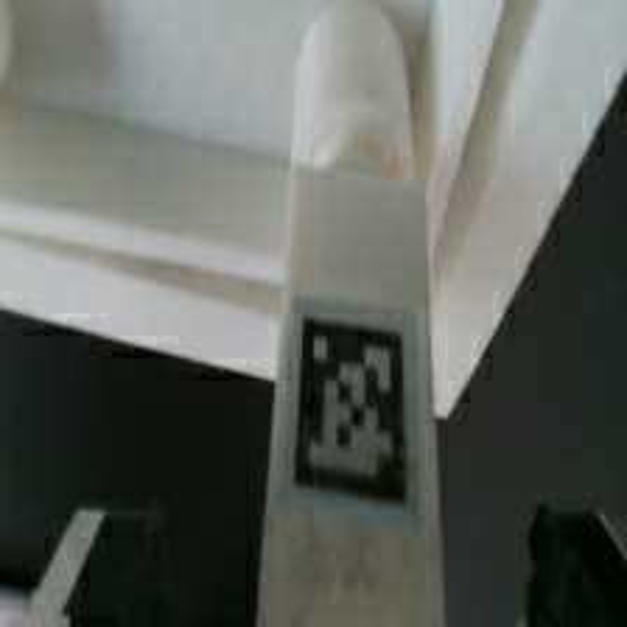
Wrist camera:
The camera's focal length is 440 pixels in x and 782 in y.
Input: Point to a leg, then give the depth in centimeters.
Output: <354, 421>, 8.3 cm
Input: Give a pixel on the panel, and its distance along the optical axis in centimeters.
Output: <169, 211>, 13.2 cm
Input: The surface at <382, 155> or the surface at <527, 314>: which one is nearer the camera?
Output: the surface at <382, 155>
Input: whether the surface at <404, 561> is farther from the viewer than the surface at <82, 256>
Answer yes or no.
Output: no
